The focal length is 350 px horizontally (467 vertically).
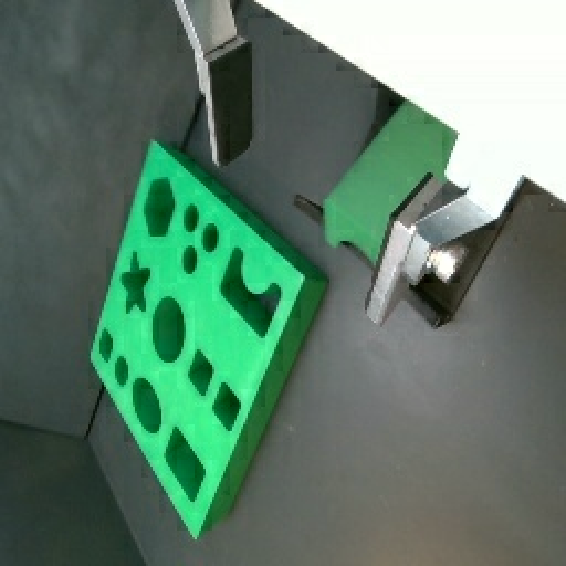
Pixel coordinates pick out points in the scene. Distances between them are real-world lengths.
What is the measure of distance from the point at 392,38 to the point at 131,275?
0.40m

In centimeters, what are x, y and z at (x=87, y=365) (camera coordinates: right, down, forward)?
(-27.2, 8.7, 49.5)

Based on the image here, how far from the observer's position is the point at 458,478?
0.866ft

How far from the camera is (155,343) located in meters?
0.38

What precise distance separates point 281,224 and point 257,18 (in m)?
0.18

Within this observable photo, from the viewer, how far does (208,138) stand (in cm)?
41.2

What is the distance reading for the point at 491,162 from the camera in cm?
8.6

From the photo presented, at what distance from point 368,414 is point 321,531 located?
0.324ft

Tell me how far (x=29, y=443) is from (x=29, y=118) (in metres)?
0.34

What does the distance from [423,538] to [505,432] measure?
91mm

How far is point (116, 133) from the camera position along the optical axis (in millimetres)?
407

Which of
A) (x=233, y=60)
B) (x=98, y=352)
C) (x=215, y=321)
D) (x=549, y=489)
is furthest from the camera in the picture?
(x=98, y=352)

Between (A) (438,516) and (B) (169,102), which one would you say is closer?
(A) (438,516)

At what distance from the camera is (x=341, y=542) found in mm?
313

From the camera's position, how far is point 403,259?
4.35 inches

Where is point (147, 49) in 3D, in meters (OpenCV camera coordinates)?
(-0.145, -0.198, 0.385)

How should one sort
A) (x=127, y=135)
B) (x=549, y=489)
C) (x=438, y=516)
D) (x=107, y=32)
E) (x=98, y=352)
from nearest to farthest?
(x=549, y=489) < (x=438, y=516) < (x=107, y=32) < (x=127, y=135) < (x=98, y=352)

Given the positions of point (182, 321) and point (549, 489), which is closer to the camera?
point (549, 489)

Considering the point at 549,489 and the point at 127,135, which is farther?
the point at 127,135

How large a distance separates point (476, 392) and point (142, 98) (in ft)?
1.33

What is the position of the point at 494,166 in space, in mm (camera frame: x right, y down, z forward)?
(54, -22, 86)

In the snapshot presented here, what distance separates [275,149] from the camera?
1.185 ft

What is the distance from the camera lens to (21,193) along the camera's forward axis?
1.345 feet
